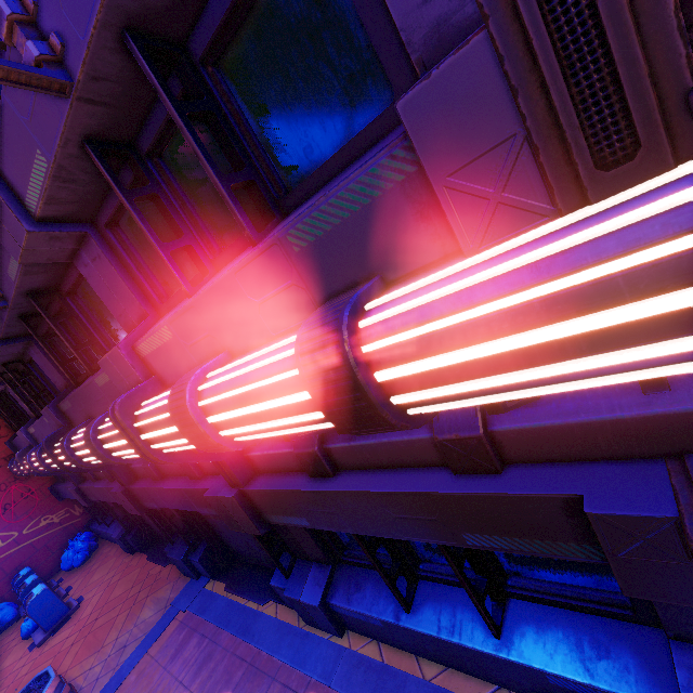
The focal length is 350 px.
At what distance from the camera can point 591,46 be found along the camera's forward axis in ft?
3.51

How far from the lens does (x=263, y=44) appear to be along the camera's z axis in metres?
2.48

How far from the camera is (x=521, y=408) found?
2.52 metres

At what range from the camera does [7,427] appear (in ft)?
46.0

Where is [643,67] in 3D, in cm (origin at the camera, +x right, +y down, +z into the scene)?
(86, -81, 101)

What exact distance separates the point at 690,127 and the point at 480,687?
5.54 meters

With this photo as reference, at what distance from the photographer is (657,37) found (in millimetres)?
979

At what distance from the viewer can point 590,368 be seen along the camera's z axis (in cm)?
127

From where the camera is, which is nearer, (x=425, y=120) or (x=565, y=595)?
(x=425, y=120)

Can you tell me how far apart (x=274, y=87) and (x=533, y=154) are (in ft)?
6.95

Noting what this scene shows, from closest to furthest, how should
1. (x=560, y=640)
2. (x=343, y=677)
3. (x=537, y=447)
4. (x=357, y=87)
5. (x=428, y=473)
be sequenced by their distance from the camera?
(x=357, y=87) → (x=537, y=447) → (x=428, y=473) → (x=560, y=640) → (x=343, y=677)

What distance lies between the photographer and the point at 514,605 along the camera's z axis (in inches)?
152

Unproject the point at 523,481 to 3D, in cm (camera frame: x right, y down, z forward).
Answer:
(127, 97, 249)

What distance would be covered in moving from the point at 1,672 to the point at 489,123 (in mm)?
16450

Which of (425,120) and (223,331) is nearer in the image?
(425,120)

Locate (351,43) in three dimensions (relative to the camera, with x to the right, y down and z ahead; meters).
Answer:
(0.03, -1.93, 2.21)

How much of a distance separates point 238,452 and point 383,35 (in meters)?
4.67

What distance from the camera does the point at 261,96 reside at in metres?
2.67

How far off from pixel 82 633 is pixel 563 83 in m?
14.1

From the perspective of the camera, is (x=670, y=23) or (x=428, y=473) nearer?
(x=670, y=23)

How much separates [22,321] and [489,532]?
810cm

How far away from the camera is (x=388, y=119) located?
85.1 inches

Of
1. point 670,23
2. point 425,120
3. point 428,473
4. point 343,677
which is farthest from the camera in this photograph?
point 343,677
